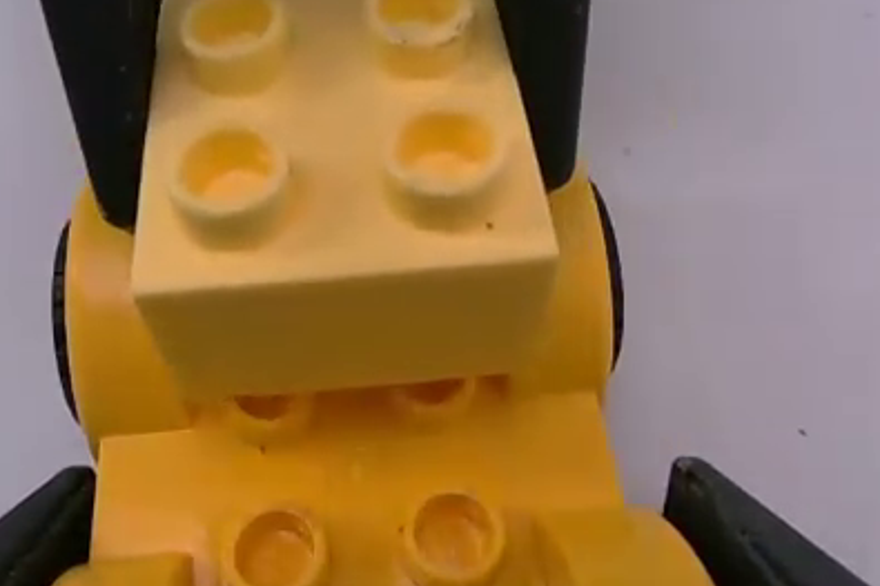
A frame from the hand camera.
the pale yellow block from fingertips, gripper axes (cm; use signs: + is right and up and forward): (-0.4, 4.4, -0.2)
